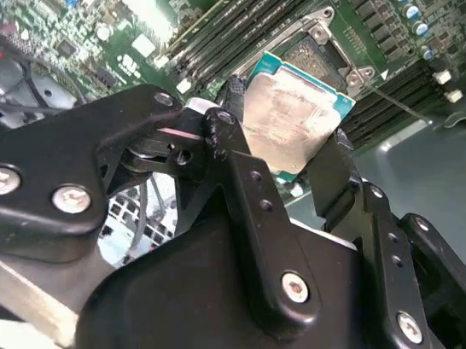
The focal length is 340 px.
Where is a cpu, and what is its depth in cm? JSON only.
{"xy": [294, 122], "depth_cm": 14.5}
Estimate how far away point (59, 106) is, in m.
0.286
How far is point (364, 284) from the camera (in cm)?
8.0
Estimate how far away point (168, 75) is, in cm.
24.8
